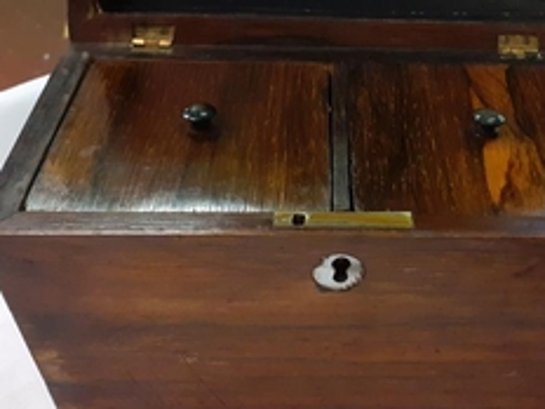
the brass latch plate @ <344, 219> span (centimeters):
4.3
which nearer the brass latch plate @ <344, 219> or the rosewood box:
brass latch plate
